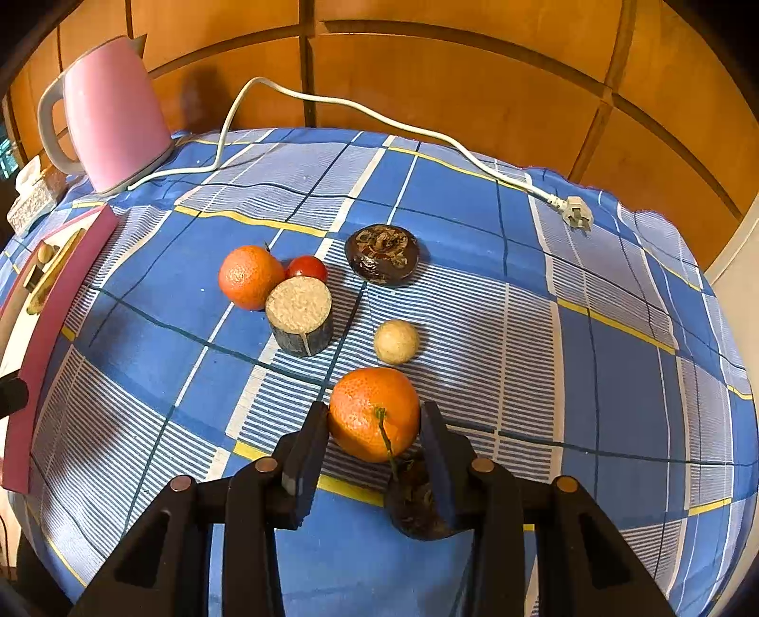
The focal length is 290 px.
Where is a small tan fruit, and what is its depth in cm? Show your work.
Position in the image: (396, 339)
Endpoints: (374, 341), (419, 341)
Apparent size = 419 - 374 = 45 px
Real size ≈ 2.3 cm
Distance from the camera = focal length · real size / apparent size = 290 · 2.3 / 45 = 14.8 cm
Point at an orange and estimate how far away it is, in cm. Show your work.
Position in the image: (365, 390)
Endpoints: (374, 367), (374, 462)
Apparent size = 462 - 367 = 95 px
Real size ≈ 3.8 cm
Distance from the camera = focal length · real size / apparent size = 290 · 3.8 / 95 = 11.6 cm
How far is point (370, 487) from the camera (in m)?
0.121
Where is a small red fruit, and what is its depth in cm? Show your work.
Position in the image: (301, 266)
Endpoints: (289, 265), (326, 270)
Apparent size = √((326 - 289)² + (270 - 265)²) = 37 px
Real size ≈ 2.2 cm
Distance from the camera = focal length · real size / apparent size = 290 · 2.2 / 37 = 17.2 cm
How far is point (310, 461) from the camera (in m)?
0.083
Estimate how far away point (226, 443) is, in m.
0.125
